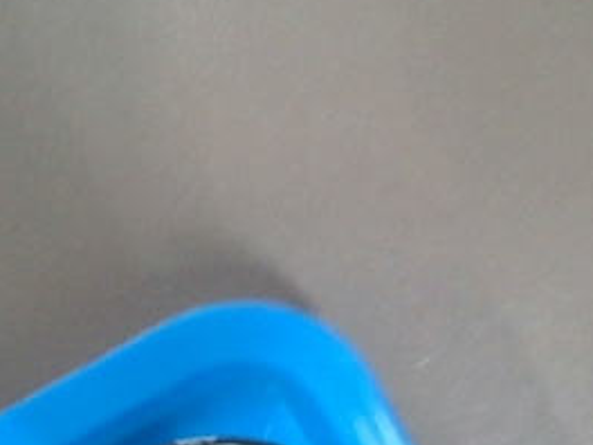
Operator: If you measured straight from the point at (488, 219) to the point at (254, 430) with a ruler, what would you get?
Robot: Approximately 0.09 m
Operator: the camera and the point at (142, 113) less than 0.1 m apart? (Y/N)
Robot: N
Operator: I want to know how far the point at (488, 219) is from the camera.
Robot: Approximately 0.24 m
